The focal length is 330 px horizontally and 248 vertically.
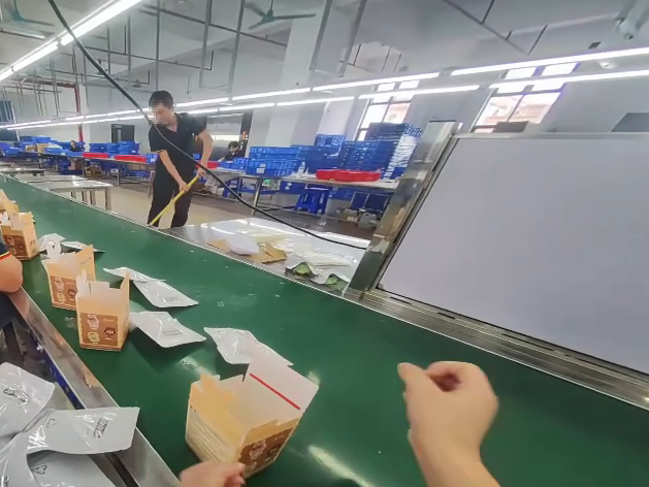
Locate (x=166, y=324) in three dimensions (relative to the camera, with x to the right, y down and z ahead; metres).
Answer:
(-0.258, 0.193, 0.537)

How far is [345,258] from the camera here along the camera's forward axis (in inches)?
49.62

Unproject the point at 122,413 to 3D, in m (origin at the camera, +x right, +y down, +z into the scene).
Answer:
(-0.212, 0.268, 0.308)

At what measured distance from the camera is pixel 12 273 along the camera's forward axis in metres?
0.505

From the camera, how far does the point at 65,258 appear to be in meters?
0.508

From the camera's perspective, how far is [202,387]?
275 millimetres

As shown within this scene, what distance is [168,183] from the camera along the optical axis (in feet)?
8.691

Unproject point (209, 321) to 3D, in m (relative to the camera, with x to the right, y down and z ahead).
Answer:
(-0.200, 0.200, 0.617)

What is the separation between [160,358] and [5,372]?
24.9cm

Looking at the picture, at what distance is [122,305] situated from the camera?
439 mm

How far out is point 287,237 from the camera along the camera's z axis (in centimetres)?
137.0

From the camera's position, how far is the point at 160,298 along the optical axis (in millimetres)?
620

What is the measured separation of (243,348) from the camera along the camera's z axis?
50.8cm
